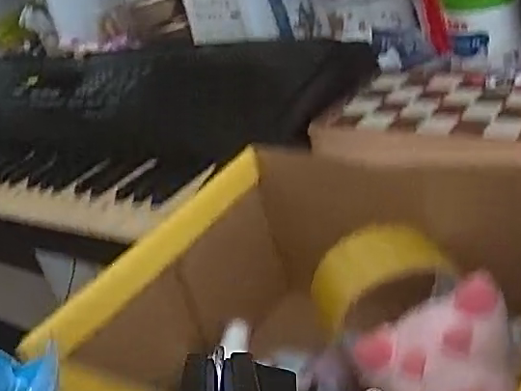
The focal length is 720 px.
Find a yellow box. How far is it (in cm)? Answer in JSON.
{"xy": [239, 251], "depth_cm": 46.5}
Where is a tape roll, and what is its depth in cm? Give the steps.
Position in the image: (384, 269)
Edge pixels: (319, 311), (428, 239)
Size in the image = sqrt((428 - 319)^2 + (311 - 239)^2) = 131 px
Real size: about 7.3 cm
Depth = focal length * real size / size in the image = 720 * 7.3 / 131 = 40.1 cm
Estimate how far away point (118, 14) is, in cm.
115.0
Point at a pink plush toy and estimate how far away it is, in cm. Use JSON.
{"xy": [443, 360], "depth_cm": 32.1}
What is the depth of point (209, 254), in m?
0.443
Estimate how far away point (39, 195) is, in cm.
78.9
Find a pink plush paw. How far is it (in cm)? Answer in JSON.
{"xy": [476, 295], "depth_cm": 33.2}
